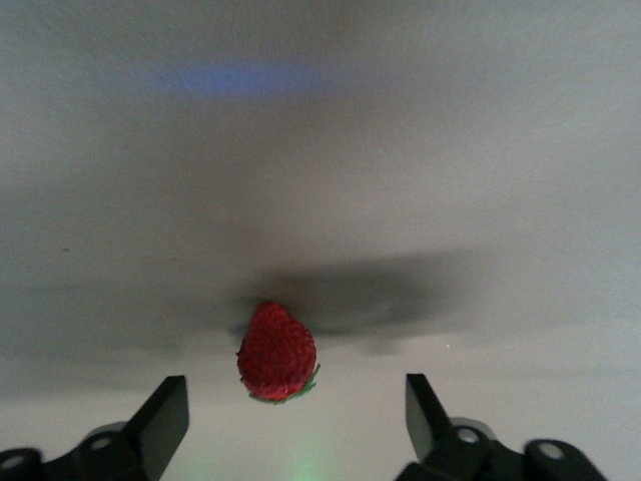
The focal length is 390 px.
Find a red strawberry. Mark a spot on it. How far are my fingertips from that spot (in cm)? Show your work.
Where the fingertips would meet: pixel (297, 383), depth ≈ 16.4 cm
Red strawberry: pixel (276, 356), depth ≈ 14.1 cm
Ahead = object depth − fingertip depth = 14.1 − 16.4 = -2.3 cm
Right of the fingertips ≈ -0.6 cm
Down from the fingertips ≈ -1.8 cm
Total distance = √(ahead² + right² + down²) = √((-2.3)² + (-0.6)² + (-1.8)²) = 3.0 cm
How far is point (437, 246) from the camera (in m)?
0.136
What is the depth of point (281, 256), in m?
0.138
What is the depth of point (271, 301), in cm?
15.3
